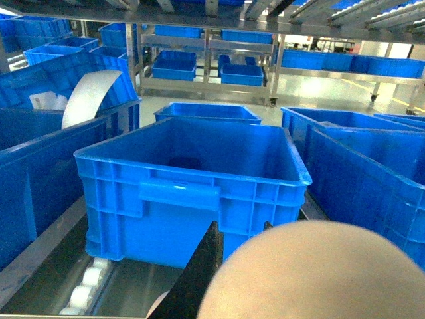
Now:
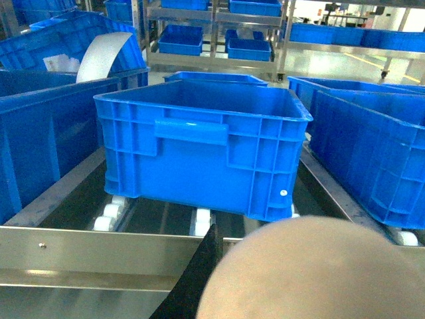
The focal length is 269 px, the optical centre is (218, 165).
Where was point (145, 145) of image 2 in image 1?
[130, 205]
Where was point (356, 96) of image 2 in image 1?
[351, 133]
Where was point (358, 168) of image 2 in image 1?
[359, 219]
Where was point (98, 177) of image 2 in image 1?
[79, 232]
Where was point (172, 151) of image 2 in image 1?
[159, 213]
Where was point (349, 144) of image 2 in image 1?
[348, 191]
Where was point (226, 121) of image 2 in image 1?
[218, 183]
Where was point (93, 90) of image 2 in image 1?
[77, 136]
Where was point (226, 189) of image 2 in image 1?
hidden
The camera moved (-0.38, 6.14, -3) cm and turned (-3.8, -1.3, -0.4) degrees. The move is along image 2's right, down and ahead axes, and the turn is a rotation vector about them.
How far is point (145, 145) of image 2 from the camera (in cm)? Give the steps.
Match in image 1: (130, 205)
Lens distortion: small
Without the rotation = (130, 205) rotated by (3.8, 1.3, 0.4) degrees = (137, 186)
Disparity in y = 186 - 145 = 41 px
Pixels from centre = 186 - 165 = 21 px
Depth = (focal length * move down - pixels from centre * move ahead) / disparity = (269 * 6.14 - 21 * (-3)) / 41 = (1651.66 - (-63)) / 41 = 1714.66 / 41 = 41.8 cm
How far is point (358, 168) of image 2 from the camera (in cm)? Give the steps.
Match in image 1: (359, 219)
Lens distortion: small
Without the rotation = (359, 219) rotated by (3.8, 1.3, 0.4) degrees = (365, 202)
Disparity in y = 202 - 168 = 34 px
Pixels from centre = 202 - 165 = 37 px
Depth = (focal length * move down - pixels from centre * move ahead) / disparity = (269 * 6.14 - 37 * (-3)) / 34 = (1651.66 - (-111)) / 34 = 1762.66 / 34 = 51.8 cm
